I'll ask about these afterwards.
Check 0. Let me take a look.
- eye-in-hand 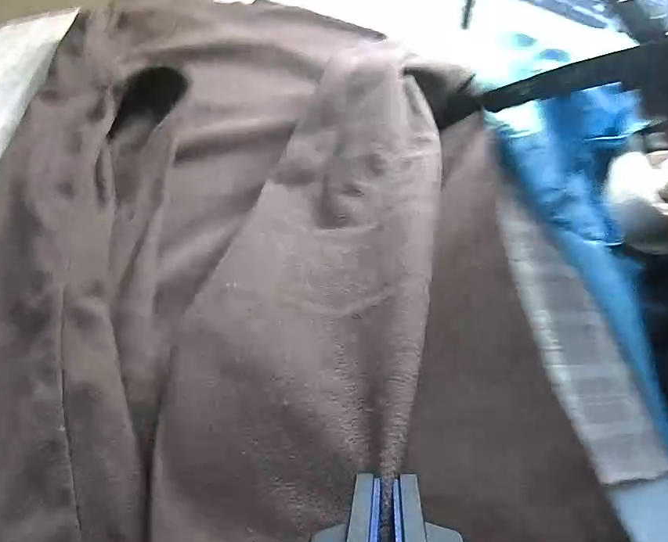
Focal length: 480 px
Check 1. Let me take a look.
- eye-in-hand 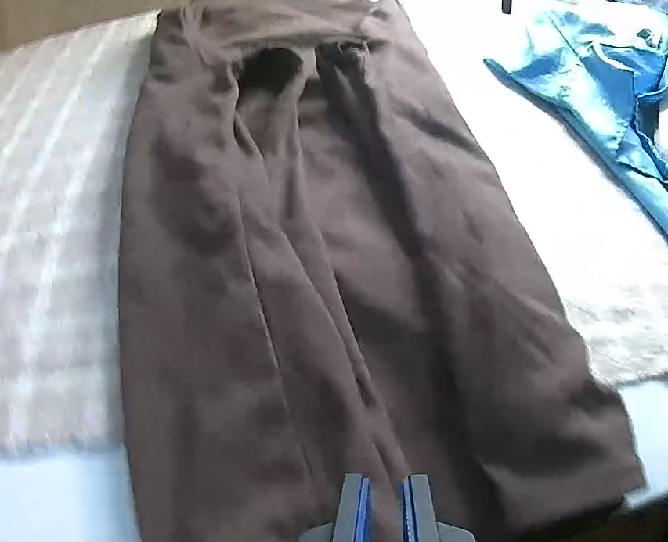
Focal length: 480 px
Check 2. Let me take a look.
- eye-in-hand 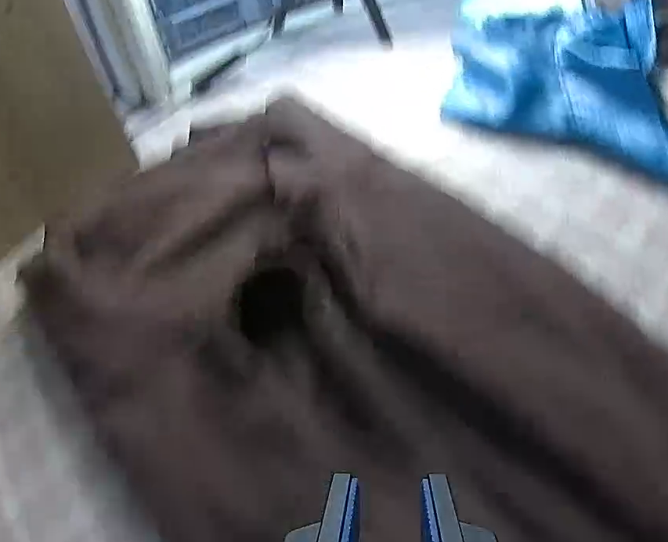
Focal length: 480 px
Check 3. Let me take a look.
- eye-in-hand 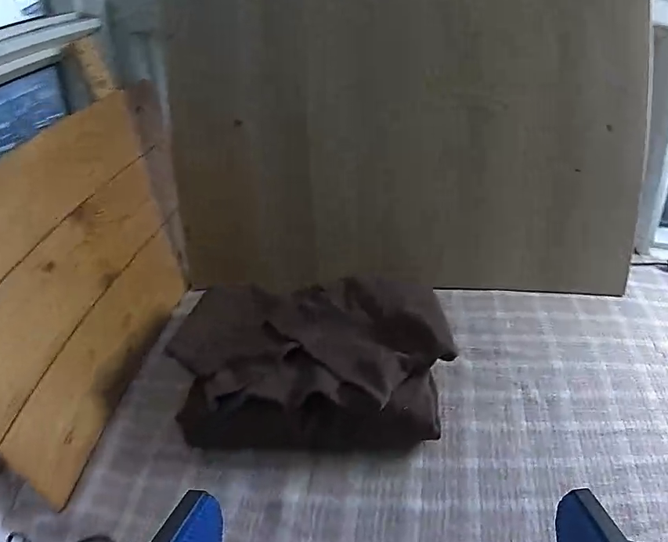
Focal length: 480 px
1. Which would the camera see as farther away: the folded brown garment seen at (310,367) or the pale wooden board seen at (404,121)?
The pale wooden board.
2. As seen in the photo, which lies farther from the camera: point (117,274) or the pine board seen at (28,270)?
Point (117,274).
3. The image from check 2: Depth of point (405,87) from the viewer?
40 cm.
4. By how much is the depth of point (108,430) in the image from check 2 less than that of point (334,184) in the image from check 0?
4 cm.
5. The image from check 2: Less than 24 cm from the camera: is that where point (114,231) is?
Nope.
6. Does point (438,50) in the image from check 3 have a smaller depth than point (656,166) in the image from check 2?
Nope.
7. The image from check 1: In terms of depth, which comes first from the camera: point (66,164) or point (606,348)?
Point (606,348).
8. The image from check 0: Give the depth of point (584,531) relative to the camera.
18 cm.
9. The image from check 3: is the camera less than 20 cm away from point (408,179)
Nope.
